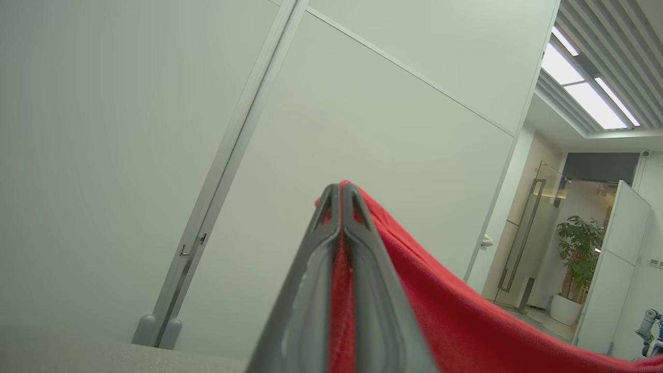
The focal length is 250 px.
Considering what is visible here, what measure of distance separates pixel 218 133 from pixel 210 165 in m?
0.091

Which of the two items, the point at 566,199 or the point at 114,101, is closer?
the point at 114,101

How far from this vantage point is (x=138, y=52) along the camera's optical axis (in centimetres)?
60.8

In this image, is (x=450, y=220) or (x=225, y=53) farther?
(x=450, y=220)

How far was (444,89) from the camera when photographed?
88.8 centimetres

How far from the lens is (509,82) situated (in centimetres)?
96.3

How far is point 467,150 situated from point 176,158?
37.42 inches

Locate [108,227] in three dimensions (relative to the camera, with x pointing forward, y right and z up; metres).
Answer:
(0.623, -0.569, -0.124)

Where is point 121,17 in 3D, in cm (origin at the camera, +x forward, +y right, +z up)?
(58.9, -51.4, 39.5)

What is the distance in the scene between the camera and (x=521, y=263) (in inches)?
129.09

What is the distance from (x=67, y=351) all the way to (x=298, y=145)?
61.3 cm

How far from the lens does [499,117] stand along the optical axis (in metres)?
0.964

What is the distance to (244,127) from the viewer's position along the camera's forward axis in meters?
0.704

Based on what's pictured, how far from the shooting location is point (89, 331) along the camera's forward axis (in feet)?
1.933

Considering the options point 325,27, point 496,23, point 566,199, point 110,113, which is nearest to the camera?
point 110,113

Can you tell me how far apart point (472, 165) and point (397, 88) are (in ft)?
1.348

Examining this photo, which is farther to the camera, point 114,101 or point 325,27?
point 325,27

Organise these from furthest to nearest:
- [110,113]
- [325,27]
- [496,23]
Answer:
[496,23]
[325,27]
[110,113]

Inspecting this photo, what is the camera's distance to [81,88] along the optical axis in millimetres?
579

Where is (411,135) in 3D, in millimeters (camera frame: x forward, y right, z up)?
(860, 268, 148)

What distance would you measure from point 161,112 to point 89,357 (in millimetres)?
531

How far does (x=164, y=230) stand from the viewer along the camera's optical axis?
66.4cm

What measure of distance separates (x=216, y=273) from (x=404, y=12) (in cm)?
100.0
